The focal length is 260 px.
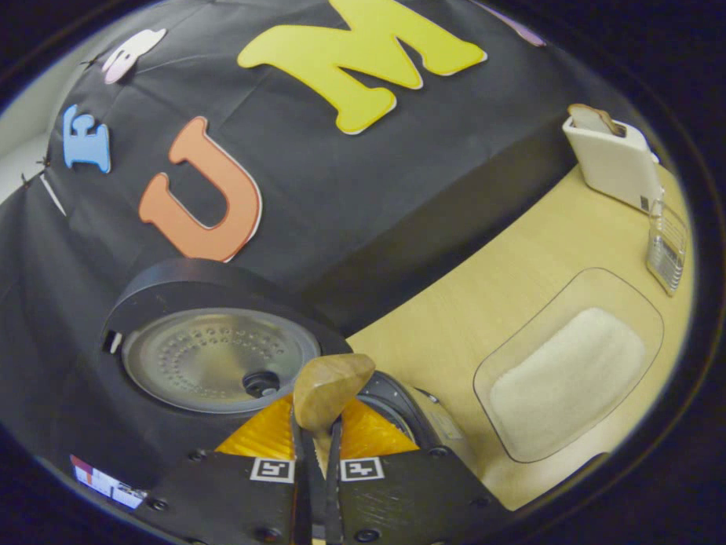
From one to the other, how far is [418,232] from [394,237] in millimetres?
50

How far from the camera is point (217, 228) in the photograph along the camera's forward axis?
483mm

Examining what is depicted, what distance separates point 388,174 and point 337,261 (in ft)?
0.735

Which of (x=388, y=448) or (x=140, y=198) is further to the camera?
(x=140, y=198)

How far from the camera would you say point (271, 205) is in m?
0.459

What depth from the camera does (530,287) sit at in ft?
1.259

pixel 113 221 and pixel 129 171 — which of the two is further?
pixel 113 221

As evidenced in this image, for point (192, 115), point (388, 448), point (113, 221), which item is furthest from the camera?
point (113, 221)

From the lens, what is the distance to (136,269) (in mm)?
519

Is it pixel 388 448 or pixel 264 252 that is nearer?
pixel 388 448

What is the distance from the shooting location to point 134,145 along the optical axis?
346 millimetres

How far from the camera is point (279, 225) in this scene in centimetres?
48.3

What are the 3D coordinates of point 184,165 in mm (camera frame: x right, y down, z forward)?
(-346, -268, 398)

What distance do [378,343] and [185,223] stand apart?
523 millimetres

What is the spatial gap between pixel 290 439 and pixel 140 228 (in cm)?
68.6

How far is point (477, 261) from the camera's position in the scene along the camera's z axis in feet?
1.680

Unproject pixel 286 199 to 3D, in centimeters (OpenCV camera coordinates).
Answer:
(-13.7, -15.9, 45.2)

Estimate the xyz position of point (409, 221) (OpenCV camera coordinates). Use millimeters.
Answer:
(90, -110, 479)

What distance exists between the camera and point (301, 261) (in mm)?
529

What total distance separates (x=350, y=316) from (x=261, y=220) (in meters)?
0.333

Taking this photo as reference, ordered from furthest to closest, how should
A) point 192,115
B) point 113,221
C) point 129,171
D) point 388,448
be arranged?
point 113,221
point 129,171
point 192,115
point 388,448

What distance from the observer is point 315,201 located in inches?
17.94

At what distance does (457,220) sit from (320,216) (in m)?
0.269
